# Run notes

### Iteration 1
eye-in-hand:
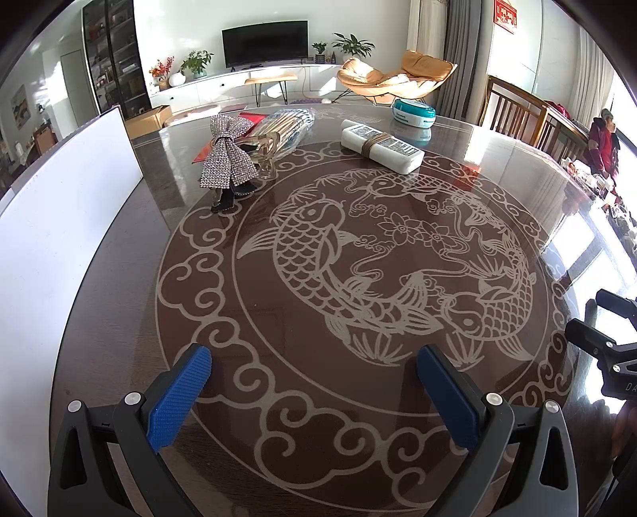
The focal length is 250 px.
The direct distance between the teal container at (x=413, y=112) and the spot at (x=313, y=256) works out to 33 cm.
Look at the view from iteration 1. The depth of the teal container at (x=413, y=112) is 30 cm.

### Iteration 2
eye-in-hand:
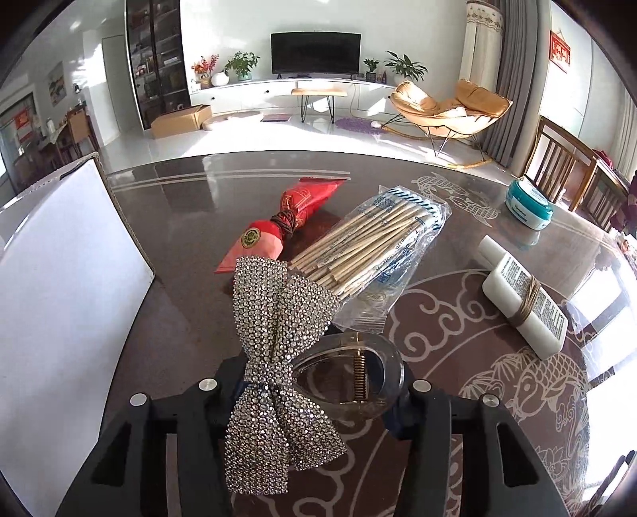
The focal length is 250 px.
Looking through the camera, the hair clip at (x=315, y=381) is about 12 cm away.
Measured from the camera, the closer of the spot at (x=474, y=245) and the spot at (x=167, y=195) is the spot at (x=474, y=245).
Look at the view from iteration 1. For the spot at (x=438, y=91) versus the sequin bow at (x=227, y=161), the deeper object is the spot at (x=438, y=91).
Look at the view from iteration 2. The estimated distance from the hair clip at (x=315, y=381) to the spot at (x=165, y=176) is 31 cm.
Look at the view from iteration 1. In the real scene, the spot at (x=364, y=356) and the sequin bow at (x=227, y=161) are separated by 16 cm, point to point.
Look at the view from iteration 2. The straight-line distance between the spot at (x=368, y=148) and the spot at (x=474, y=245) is 168 cm.
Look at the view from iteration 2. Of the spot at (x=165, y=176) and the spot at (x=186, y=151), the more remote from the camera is the spot at (x=186, y=151).
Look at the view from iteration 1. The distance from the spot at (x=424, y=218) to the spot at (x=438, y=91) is 282 cm.
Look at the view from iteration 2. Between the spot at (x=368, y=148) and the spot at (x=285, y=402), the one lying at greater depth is the spot at (x=368, y=148).
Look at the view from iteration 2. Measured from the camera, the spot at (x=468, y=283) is 16 cm away.
